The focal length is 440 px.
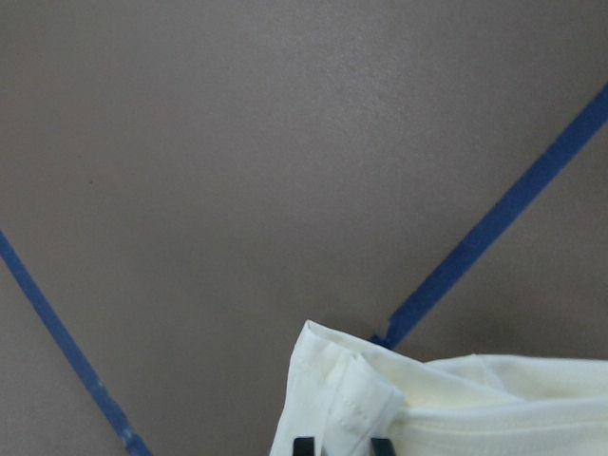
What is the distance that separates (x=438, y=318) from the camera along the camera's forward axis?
18.7cm

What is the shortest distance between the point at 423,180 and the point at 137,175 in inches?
6.37

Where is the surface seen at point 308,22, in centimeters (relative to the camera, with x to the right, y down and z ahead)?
(0.2, -10.9, 23.4)

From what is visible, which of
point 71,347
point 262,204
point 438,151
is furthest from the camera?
point 71,347

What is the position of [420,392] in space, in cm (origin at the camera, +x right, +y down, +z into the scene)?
(4.5, 6.5, 17.3)

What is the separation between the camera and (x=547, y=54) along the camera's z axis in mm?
190

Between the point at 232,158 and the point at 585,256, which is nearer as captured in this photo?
the point at 585,256

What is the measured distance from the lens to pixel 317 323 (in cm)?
20.5

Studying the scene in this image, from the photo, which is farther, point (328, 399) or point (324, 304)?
point (324, 304)

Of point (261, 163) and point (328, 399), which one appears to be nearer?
point (328, 399)

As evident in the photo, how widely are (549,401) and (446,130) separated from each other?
118 millimetres

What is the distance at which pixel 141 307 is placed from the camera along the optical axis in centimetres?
24.0

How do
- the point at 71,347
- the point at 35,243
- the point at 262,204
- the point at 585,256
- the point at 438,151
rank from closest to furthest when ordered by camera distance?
1. the point at 585,256
2. the point at 438,151
3. the point at 262,204
4. the point at 71,347
5. the point at 35,243

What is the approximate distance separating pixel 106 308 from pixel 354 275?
0.471 feet

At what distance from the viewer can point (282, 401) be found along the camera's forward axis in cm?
20.4

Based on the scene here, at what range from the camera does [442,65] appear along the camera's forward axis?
0.674 ft

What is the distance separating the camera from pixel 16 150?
29.4 centimetres

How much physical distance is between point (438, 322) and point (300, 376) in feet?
0.212

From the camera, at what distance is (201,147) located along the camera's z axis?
24.4cm

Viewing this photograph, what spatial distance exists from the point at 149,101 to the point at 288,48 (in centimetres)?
9.0

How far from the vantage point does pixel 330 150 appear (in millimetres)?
217

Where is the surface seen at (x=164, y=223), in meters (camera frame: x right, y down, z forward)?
(-0.078, -0.002, 0.244)

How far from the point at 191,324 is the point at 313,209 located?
87 millimetres
